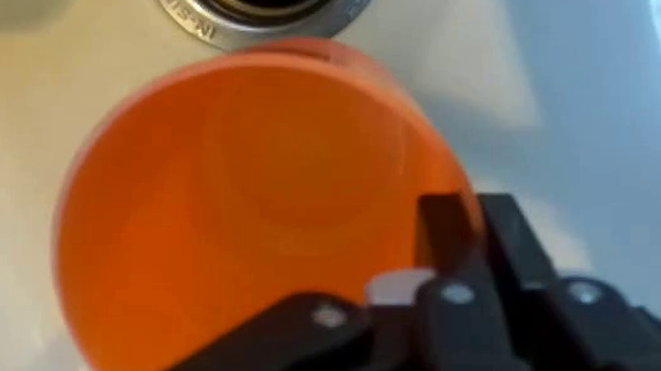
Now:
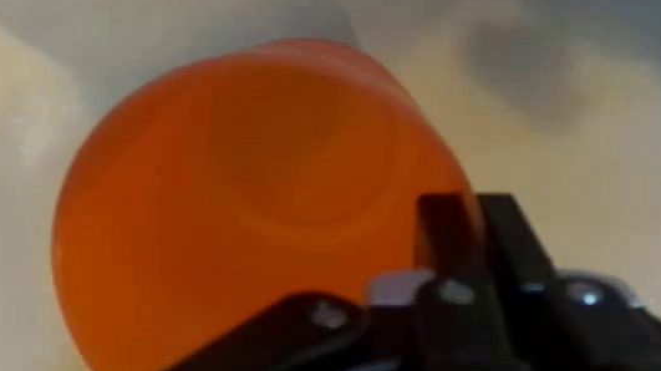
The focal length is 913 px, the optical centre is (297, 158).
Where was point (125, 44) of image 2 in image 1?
hidden
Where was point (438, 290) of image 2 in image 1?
on the gripper
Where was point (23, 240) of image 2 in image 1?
out of view
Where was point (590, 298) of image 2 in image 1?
on the gripper
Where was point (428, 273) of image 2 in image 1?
on the gripper
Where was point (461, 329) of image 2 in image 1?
on the gripper
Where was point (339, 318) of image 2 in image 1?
on the gripper
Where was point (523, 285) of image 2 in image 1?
on the gripper
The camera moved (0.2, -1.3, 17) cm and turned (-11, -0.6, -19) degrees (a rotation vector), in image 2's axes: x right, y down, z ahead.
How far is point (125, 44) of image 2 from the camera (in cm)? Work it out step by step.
In image 1: hidden, so can't triangulate
Estimated depth ≈ 26.7 cm
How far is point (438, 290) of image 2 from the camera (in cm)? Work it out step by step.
In image 1: it moves with the camera, so can't triangulate
Estimated depth ≈ 12.9 cm
